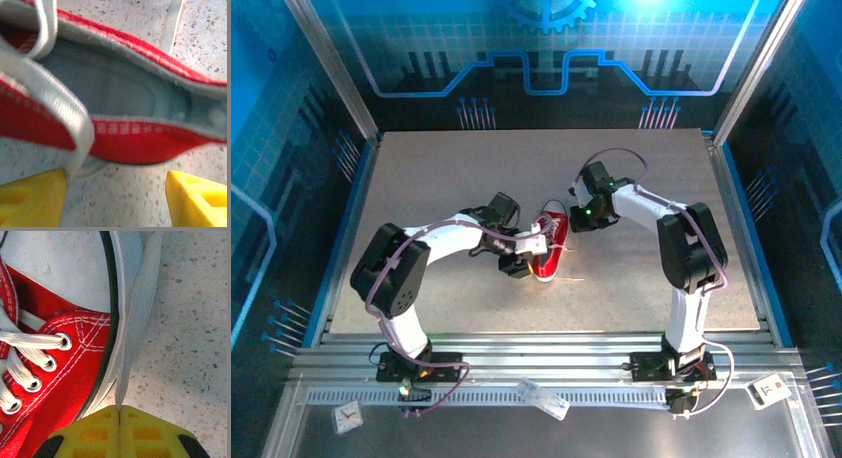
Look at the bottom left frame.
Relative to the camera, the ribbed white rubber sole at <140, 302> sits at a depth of one hundred one millimetres.
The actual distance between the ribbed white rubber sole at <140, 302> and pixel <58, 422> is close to eighty-two millimetres.
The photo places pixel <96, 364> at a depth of one hundred millimetres.
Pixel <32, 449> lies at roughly one hundred eight millimetres from the camera.
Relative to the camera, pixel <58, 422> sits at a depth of one hundred five millimetres.
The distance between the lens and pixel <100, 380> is one hundred two millimetres.
